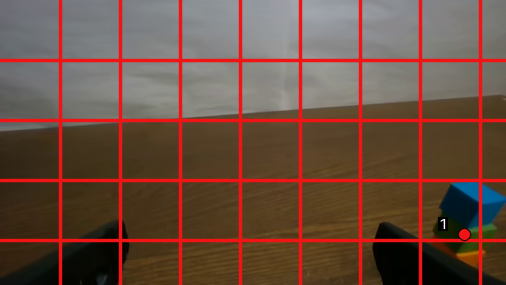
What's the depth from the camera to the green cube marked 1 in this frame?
21.4 cm
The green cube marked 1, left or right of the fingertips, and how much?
right by 17.7 cm
